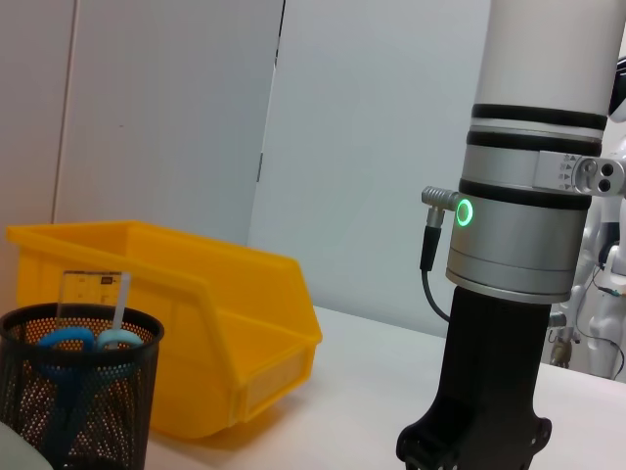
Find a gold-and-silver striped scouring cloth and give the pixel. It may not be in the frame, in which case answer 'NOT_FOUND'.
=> NOT_FOUND
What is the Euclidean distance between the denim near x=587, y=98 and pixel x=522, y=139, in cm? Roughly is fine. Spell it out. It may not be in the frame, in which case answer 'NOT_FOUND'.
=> NOT_FOUND
